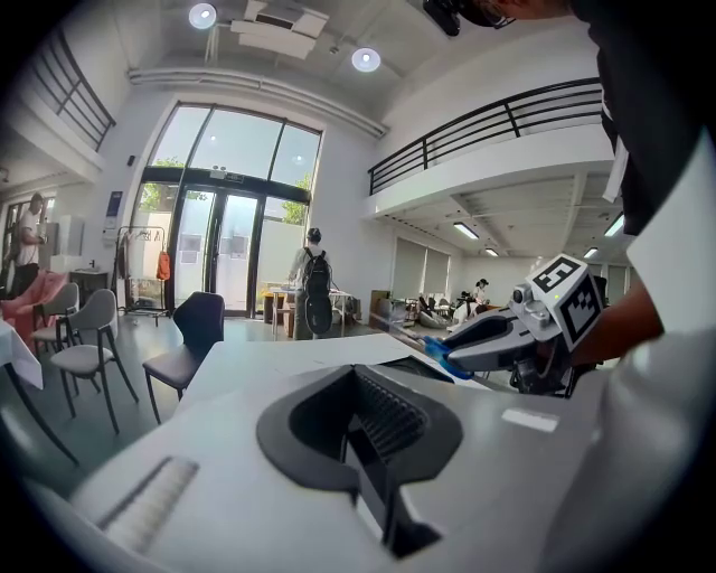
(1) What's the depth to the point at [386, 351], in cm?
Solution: About 63 cm from the camera.
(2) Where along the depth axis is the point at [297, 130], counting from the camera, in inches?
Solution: Approximately 121 in.
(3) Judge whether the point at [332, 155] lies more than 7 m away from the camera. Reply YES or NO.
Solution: NO
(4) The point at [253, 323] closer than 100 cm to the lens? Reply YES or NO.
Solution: NO
